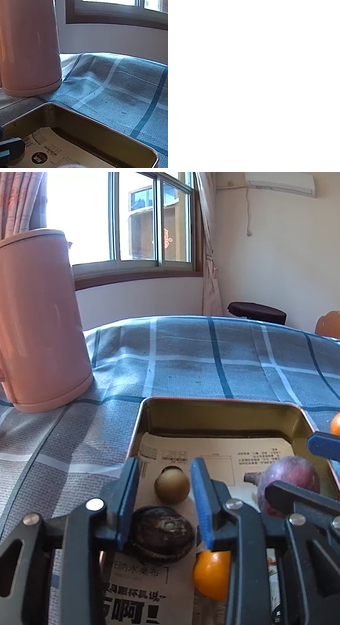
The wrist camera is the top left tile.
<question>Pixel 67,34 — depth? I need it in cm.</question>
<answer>111.0 cm</answer>
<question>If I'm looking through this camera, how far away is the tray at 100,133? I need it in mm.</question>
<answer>186 mm</answer>
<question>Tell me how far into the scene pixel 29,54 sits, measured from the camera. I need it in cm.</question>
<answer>33.2 cm</answer>
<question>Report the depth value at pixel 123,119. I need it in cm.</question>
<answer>27.3 cm</answer>
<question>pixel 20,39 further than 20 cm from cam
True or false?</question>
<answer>true</answer>
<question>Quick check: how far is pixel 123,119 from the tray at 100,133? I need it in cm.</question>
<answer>9.7 cm</answer>
